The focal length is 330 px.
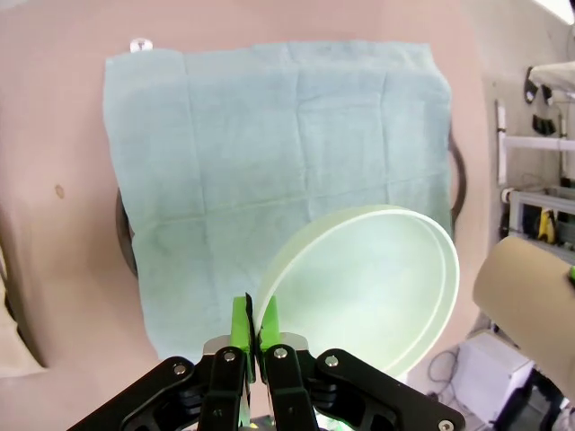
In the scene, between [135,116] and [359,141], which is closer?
[135,116]

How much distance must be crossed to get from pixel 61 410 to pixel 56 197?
12.05 inches

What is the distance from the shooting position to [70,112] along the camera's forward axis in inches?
10.99

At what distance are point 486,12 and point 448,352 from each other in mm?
2201

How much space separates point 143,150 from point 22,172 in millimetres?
149

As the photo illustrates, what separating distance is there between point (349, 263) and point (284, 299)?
0.040m

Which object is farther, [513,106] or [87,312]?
[513,106]

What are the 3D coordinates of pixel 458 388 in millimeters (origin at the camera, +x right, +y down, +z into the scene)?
(1221, 1140, 1802)

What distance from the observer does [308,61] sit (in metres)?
0.320

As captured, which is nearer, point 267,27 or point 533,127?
point 267,27

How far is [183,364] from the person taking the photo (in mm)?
101

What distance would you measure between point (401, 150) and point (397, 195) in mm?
56

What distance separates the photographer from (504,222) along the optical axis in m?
1.733

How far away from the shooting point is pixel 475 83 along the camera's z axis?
408 millimetres

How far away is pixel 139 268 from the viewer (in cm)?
30.6

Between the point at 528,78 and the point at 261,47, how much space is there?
230.7 cm

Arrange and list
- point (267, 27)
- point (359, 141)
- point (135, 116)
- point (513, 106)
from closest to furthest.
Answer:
point (135, 116) → point (267, 27) → point (359, 141) → point (513, 106)

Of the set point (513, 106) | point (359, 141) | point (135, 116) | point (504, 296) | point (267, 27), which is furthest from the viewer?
point (513, 106)

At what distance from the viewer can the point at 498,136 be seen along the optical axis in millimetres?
1598

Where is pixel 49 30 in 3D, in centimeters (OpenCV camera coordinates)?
(-25.6, -21.2, 25.0)

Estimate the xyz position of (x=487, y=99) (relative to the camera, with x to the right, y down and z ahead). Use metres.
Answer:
(1.199, -0.713, 1.534)

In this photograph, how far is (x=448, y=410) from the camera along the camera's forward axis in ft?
0.249

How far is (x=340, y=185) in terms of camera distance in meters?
0.365
